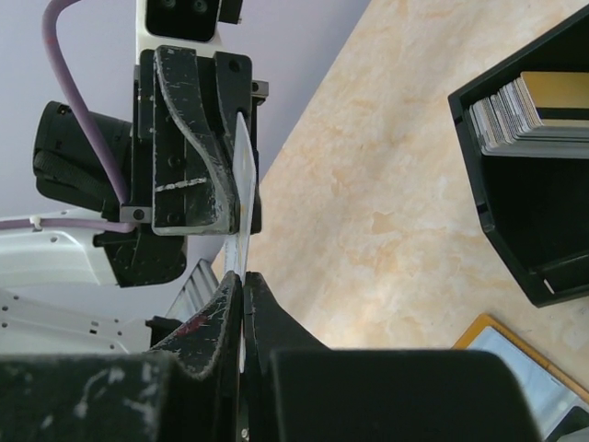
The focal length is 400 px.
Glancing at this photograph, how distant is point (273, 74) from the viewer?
0.72m

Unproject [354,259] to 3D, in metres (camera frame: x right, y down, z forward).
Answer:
(0.070, 0.045, 0.477)

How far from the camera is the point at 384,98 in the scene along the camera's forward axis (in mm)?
564

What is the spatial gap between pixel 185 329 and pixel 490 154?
0.30 metres

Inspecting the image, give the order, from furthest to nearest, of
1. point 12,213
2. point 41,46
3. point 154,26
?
1. point 12,213
2. point 41,46
3. point 154,26

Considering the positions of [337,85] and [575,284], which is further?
[337,85]

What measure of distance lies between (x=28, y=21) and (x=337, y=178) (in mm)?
508

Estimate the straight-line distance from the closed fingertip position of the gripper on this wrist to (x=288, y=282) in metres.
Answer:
0.41

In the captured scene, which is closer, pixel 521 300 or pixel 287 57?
pixel 521 300

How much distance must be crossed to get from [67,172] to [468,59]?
0.44 metres

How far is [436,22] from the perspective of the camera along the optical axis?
0.55 meters

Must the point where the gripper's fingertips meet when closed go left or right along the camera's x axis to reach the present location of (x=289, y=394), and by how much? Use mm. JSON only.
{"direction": "right", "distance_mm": 18}

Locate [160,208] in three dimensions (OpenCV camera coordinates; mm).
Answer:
(-69, -6, 201)

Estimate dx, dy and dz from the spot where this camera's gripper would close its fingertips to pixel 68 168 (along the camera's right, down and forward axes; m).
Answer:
(-0.141, -0.058, 0.118)

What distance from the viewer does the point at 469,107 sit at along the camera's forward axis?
34.8 cm

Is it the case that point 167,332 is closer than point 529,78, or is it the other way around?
point 529,78

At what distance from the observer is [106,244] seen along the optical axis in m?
0.31

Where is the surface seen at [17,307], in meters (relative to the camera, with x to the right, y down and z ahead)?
(-0.290, 0.090, 0.387)

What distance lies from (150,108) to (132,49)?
498 mm

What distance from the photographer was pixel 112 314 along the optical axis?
76.6cm

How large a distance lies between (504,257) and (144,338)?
381 mm

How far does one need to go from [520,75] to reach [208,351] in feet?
1.16

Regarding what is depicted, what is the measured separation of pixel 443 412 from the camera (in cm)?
3.2

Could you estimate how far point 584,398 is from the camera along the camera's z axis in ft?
0.89

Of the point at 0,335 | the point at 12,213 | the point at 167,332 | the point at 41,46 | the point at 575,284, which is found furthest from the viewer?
the point at 12,213

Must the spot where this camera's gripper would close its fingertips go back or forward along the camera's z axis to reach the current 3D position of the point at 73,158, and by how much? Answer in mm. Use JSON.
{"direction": "forward", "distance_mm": 113}

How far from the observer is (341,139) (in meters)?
0.60
